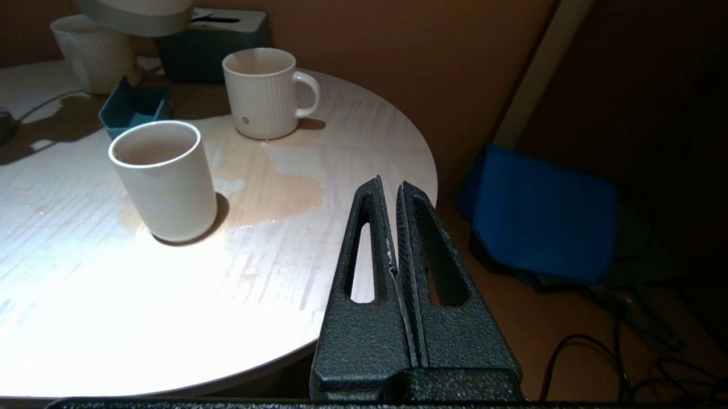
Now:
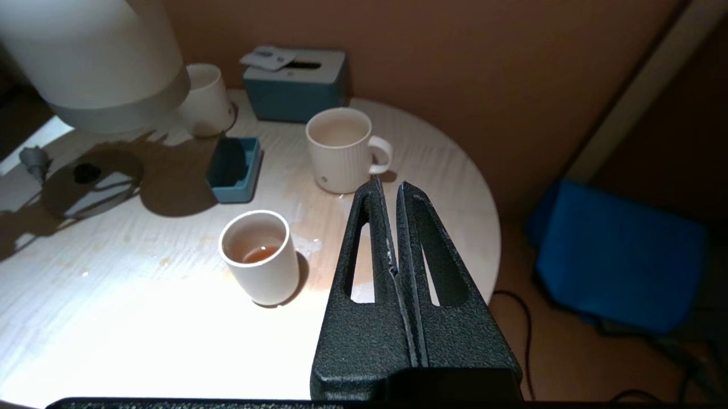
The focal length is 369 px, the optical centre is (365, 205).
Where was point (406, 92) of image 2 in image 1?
[333, 58]
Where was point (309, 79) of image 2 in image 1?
[226, 29]
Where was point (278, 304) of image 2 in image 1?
[188, 242]
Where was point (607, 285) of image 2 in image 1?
[539, 240]
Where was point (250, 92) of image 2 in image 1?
[159, 45]
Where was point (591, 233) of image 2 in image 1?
[520, 192]
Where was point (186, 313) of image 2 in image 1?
[66, 259]
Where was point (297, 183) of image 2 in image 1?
[215, 133]
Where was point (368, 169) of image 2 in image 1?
[295, 111]
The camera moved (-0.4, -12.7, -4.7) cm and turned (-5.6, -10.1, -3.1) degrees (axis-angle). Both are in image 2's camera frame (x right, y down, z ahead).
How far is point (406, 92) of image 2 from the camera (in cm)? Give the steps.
Match in image 1: (333, 58)
Lens distortion: small
With the camera's turn undone = (333, 58) rotated by (5.6, 10.1, 3.1) degrees = (408, 14)
Parallax in y = 14 - 92 = -78 px
Pixels from centre = 14 - 205 = -191 px
Depth = (focal length × move down - pixels from centre × move ahead) / parallax = (369 × (-12.7) - (-191) × (-4.7)) / (-78) = (-4686.3 - 897.7) / (-78) = -5584 / (-78) = 71.6 cm
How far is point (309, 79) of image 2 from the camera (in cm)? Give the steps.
Match in image 1: (226, 29)
Lens distortion: small
With the camera's turn undone = (226, 29) rotated by (5.6, 10.1, 3.1) degrees = (302, -13)
Parallax in y = -13 - 79 = -92 px
Pixels from centre = -13 - 205 = -218 px
Depth = (focal length × move down - pixels from centre × move ahead) / parallax = (369 × (-12.7) - (-218) × (-4.7)) / (-92) = (-4686.3 - 1024.6) / (-92) = -5710.9 / (-92) = 62.1 cm
